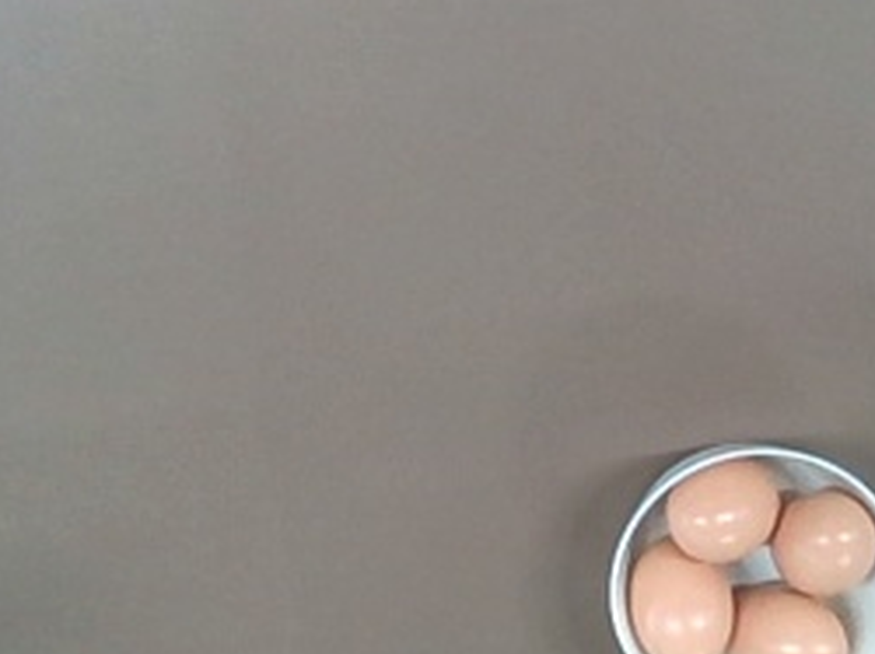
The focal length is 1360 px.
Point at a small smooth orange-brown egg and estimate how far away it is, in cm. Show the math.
Location: (827, 540)
Endpoints: (827, 491), (827, 596)
Apparent size = 596 - 491 = 105 px
True size: about 4.1 cm
Depth = focal length * true size / apparent size = 1360 * 4.1 / 105 = 53.1 cm
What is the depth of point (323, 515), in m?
0.582
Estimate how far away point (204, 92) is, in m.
0.553
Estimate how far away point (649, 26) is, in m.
0.544
